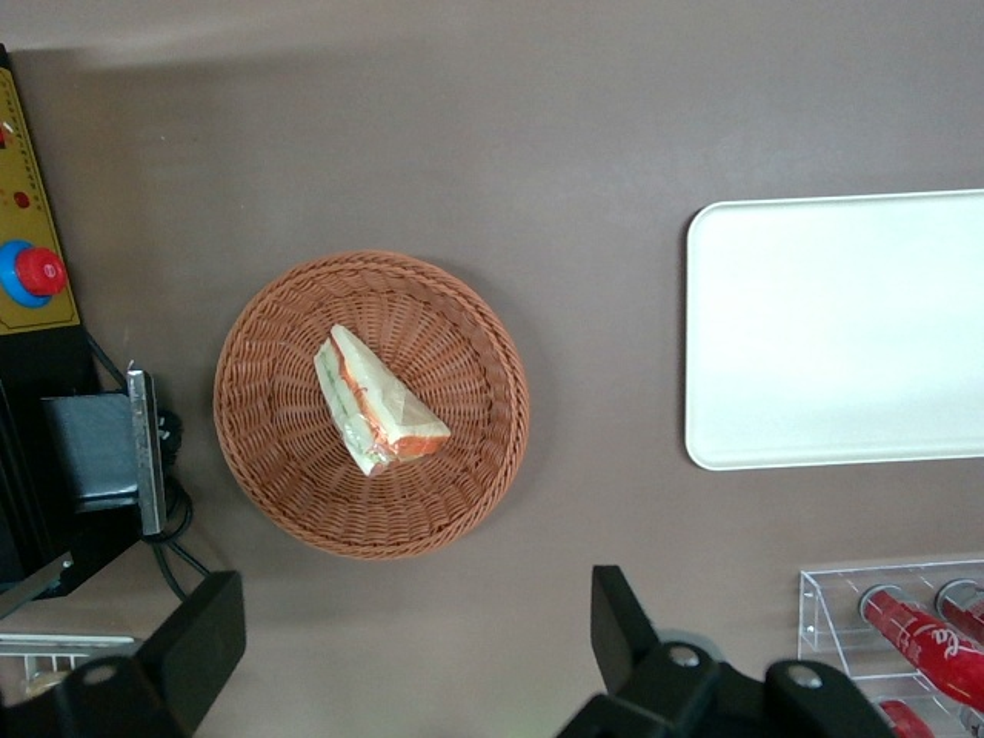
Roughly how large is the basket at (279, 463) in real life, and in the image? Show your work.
True size ≈ 29.1 cm
Edge pixels: (220, 443), (523, 368)
Size in the image = sqrt((523 - 220)^2 + (443 - 368)^2) = 312 px
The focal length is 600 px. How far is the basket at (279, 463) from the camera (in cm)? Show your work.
Distance = focal length * true size / size in the image = 600 * 29.1 / 312 = 56.0 cm
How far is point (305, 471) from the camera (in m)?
0.60
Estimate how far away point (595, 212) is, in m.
0.57
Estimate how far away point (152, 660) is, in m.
0.11
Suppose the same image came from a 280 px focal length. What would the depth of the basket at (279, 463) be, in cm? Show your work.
Distance = focal length * true size / size in the image = 280 * 29.1 / 312 = 26.1 cm
